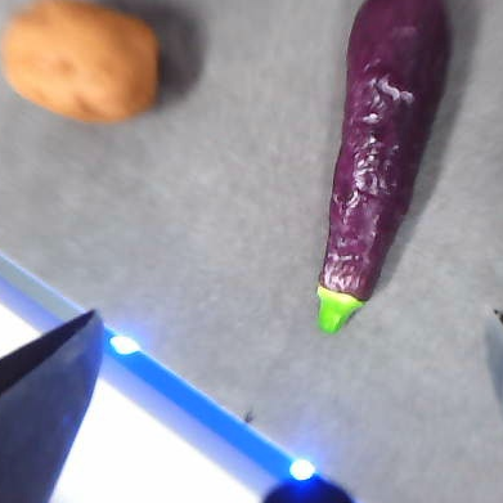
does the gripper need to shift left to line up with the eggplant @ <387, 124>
No.

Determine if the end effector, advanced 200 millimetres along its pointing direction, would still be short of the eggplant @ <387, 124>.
No.

